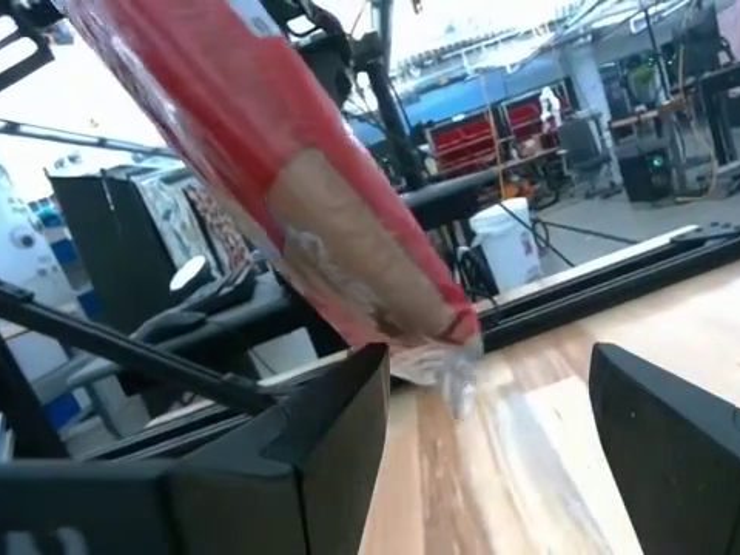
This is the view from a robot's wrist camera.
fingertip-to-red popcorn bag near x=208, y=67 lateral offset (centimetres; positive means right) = -5.3
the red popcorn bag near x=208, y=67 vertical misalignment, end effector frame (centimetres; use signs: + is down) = -6.0
